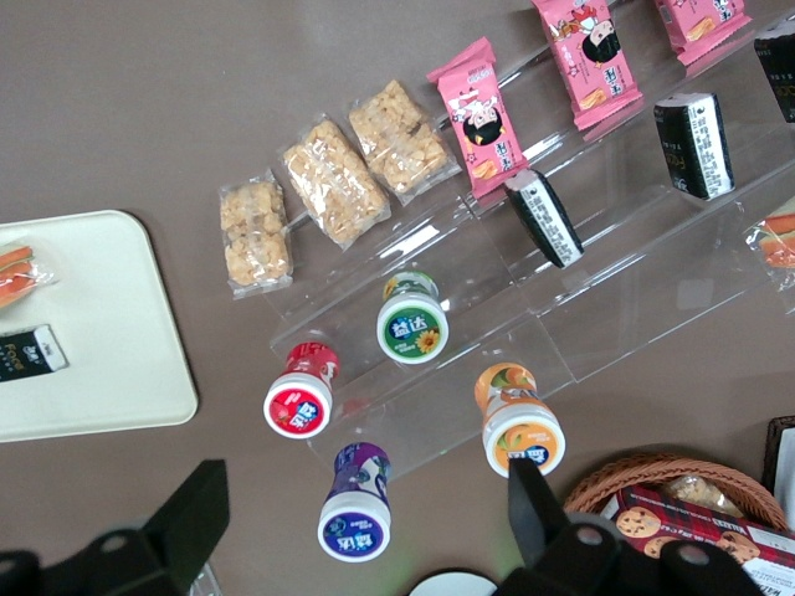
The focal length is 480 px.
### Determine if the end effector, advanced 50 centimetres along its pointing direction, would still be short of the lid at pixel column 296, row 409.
No.

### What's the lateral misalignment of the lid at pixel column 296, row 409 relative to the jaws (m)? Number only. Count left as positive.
0.080

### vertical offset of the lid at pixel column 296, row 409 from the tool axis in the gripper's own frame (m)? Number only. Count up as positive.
-0.068

